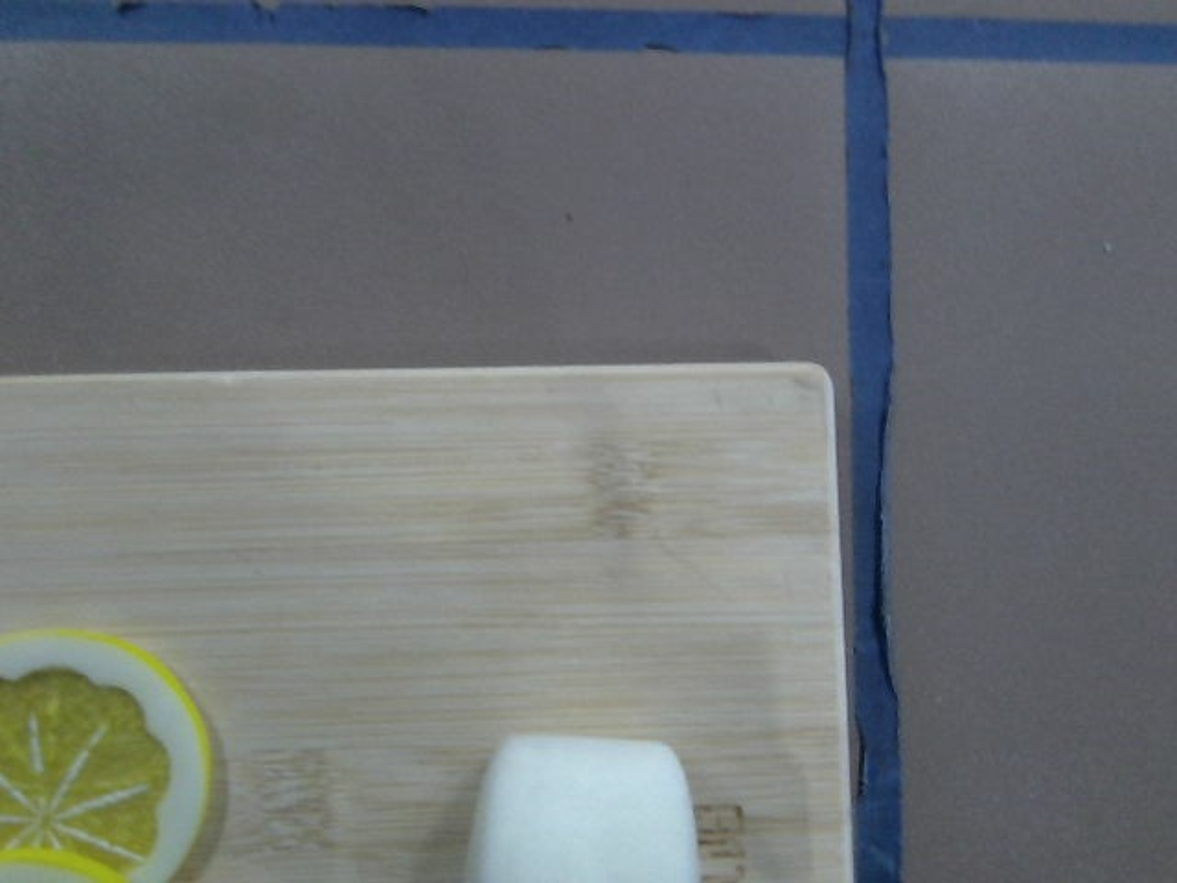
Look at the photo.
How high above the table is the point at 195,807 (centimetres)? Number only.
1.7

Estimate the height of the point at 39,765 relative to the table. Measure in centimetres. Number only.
1.7

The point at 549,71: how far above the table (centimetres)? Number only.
0.0

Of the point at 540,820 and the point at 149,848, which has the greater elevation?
point at 540,820

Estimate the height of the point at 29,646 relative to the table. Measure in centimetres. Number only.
1.7

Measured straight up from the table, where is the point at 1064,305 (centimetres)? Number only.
0.0

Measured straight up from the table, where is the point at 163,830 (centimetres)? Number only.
1.7

